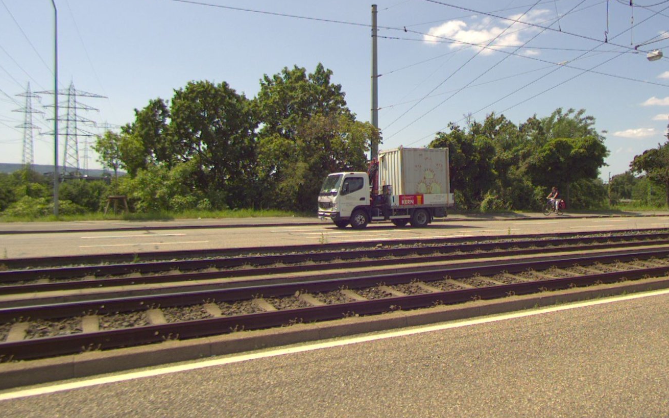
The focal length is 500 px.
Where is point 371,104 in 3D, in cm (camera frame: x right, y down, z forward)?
(209, -569, 2810)

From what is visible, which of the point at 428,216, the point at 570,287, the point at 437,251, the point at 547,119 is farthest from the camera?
the point at 547,119

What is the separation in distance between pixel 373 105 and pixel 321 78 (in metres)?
5.08

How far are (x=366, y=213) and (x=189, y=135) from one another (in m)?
16.4

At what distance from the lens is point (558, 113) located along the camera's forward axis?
53.4m

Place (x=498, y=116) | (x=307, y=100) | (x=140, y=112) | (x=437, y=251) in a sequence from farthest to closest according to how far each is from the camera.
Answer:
(x=498, y=116) → (x=307, y=100) → (x=140, y=112) → (x=437, y=251)

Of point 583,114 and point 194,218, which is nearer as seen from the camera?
point 194,218

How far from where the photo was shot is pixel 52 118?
2153cm

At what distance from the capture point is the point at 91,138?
22.8m

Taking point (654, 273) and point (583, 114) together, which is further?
point (583, 114)

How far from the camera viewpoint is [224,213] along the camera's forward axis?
2417 centimetres

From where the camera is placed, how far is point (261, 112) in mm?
28567

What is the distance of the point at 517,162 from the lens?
35.1 metres

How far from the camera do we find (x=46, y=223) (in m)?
19.3

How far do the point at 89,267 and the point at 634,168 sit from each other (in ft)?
143

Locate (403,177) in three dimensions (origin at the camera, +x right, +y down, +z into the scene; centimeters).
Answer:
(304, -133, 2175)

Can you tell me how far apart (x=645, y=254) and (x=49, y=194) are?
24489mm

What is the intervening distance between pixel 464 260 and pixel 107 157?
1826 centimetres

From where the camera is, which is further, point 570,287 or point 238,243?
point 238,243

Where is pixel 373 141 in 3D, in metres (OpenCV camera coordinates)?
(2.20, -3.65, 28.12)

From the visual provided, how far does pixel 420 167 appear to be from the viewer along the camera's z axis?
20717 mm

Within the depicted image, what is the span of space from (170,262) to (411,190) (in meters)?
12.7

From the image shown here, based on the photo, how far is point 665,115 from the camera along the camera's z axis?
196 ft
